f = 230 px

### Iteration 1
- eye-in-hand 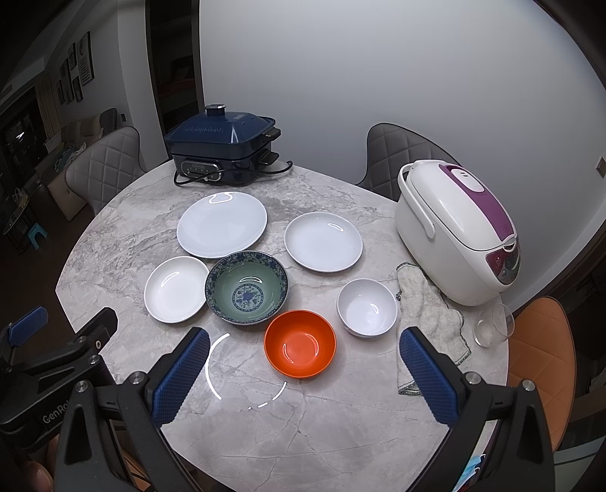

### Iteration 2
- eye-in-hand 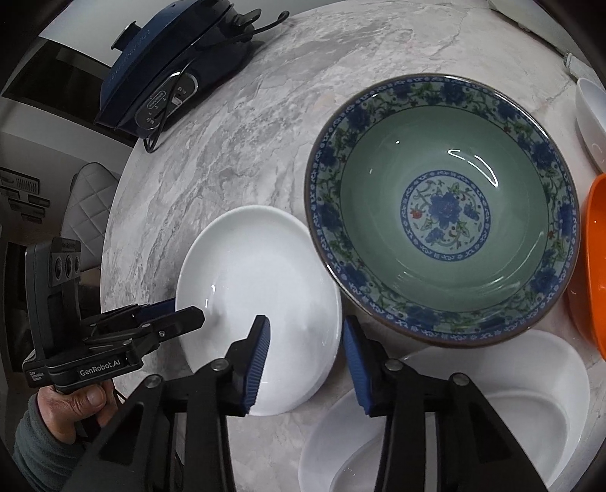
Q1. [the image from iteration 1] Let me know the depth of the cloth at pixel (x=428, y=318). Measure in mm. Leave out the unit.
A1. 406

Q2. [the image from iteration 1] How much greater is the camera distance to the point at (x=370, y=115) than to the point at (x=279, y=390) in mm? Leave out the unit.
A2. 460

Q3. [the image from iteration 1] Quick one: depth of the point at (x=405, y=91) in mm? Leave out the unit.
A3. 657

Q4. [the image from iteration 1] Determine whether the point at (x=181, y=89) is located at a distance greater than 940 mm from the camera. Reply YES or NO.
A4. YES

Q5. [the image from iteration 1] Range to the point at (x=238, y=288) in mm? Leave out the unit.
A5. 438

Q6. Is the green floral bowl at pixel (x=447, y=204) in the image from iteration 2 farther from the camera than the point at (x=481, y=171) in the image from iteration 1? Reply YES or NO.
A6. NO

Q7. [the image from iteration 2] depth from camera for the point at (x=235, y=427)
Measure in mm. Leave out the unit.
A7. 174

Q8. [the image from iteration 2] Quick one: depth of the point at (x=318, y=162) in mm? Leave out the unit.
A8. 116

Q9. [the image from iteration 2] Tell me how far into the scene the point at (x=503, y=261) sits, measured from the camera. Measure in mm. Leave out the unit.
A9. 95

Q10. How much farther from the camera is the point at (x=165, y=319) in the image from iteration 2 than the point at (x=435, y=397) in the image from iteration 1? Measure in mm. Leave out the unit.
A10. 81

